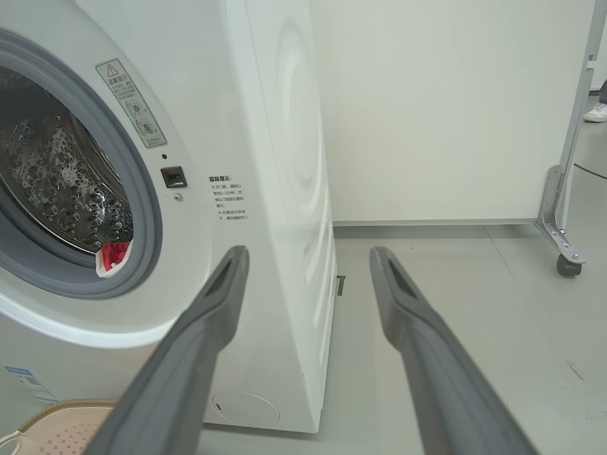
is the camera less than 1 m away from the wheeled panel at (449, 114) -> Yes
At what distance from the camera does the spot at pixel (514, 109) appear? In metres, please. Just the number. -> 0.780
What's the range from the camera to the spot at pixel (405, 426)? In metres, please. Just the number. -> 0.510
